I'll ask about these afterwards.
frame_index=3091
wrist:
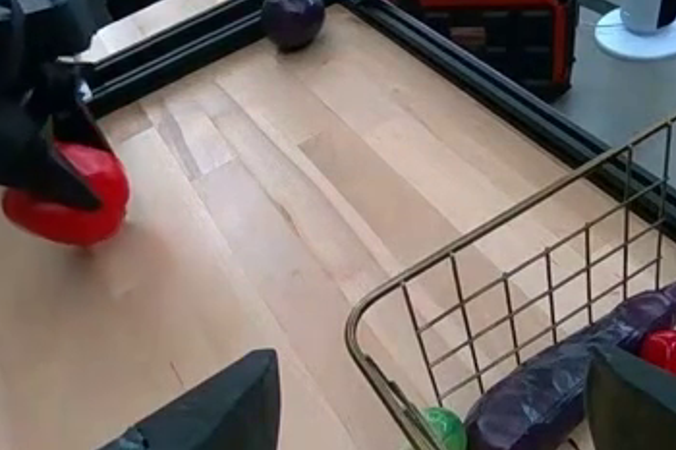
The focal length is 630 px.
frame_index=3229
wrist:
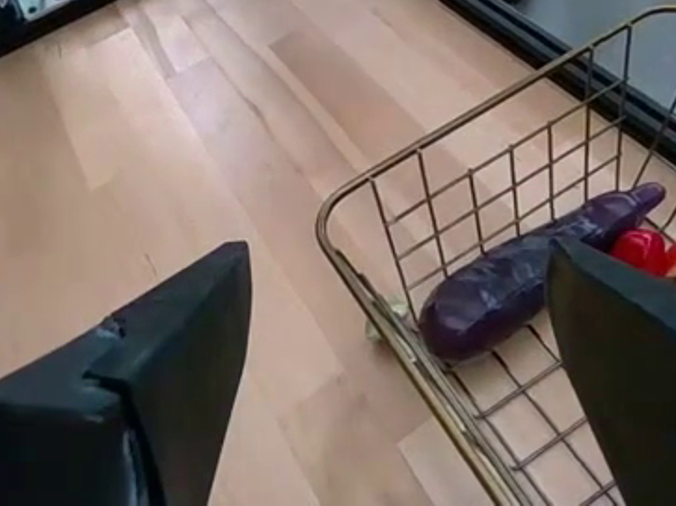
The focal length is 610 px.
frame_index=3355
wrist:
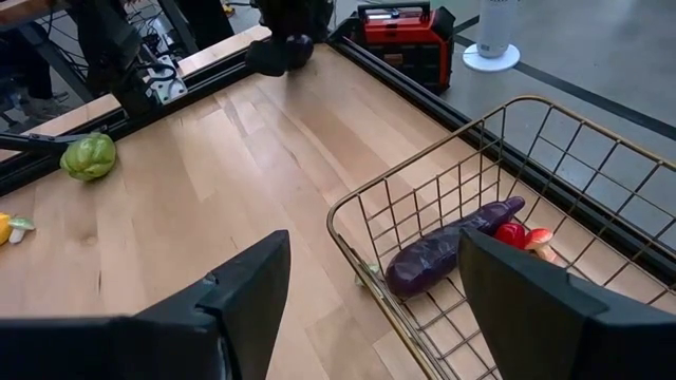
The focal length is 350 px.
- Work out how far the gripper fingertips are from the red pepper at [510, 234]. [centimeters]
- 27.3 centimetres
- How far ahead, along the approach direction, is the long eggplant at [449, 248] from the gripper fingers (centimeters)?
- 19.0 centimetres
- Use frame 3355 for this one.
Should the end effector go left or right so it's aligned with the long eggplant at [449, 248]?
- right
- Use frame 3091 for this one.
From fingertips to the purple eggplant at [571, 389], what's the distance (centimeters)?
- 23.8 centimetres
